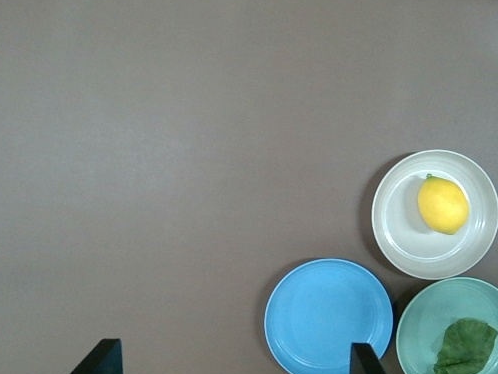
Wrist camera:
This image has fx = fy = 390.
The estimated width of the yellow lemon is 3.0 inches.
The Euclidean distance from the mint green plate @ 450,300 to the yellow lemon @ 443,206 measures 6.4 inches.
